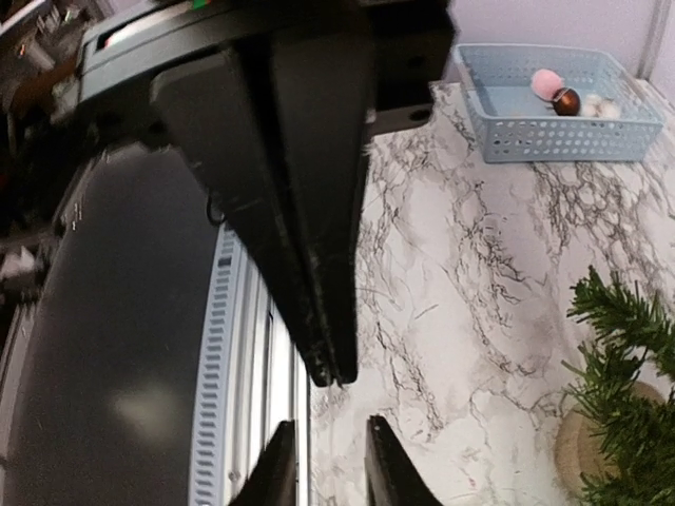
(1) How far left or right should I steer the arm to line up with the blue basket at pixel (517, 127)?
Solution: Roughly 23.2cm right for the blue basket.
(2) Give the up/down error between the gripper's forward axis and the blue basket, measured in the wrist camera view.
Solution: Just 5.4cm up.
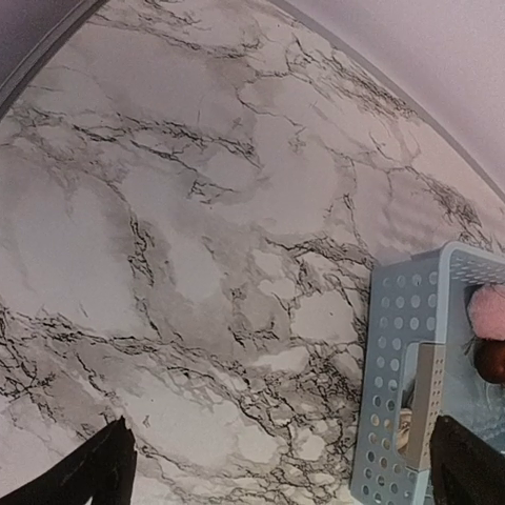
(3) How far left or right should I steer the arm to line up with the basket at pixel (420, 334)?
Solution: Roughly 8.8cm right for the basket.
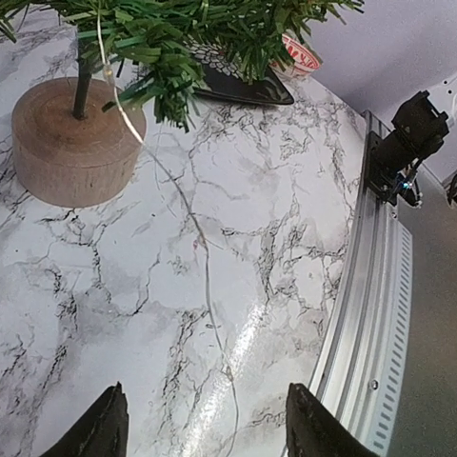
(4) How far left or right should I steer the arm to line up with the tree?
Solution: Roughly 1.9cm left for the tree.
